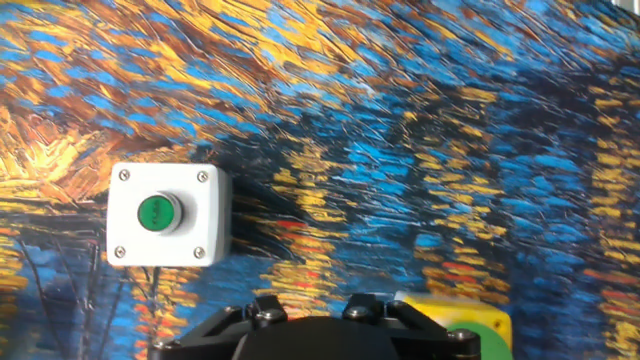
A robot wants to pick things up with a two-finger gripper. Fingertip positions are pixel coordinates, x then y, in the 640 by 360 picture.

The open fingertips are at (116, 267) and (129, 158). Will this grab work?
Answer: Yes

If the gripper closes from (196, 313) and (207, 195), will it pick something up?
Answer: No

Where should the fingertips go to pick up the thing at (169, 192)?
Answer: [[104, 213], [230, 213]]

